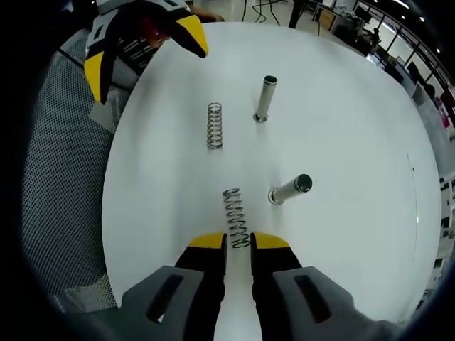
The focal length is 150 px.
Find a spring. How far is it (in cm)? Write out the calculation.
Pixel: (239, 234)
Edges: (227, 219), (244, 216)
Size in pixels = sqrt((244 - 227)^2 + (219 - 216)^2) = 17 px
Actual size: about 1.5 cm
Distance from the camera = focal length * actual size / size in pixels = 150 * 1.5 / 17 = 13.2 cm
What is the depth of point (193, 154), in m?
0.15
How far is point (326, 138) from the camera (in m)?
0.16
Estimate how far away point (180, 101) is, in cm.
17.4
